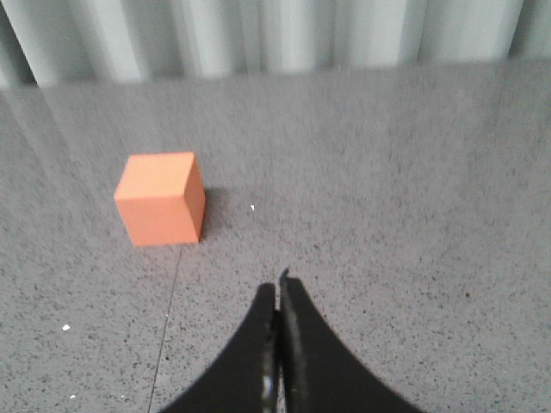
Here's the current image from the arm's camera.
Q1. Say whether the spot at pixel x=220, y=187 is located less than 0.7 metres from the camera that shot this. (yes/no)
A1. yes

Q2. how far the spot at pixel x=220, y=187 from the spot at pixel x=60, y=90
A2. roughly 0.355 metres

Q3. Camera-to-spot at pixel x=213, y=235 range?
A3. roughly 0.402 metres

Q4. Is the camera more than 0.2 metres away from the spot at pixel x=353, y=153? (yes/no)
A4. yes

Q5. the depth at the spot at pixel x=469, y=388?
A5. roughly 0.286 metres

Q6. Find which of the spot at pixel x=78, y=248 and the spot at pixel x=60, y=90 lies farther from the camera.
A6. the spot at pixel x=60, y=90

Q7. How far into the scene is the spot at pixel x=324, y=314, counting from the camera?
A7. roughly 0.333 metres

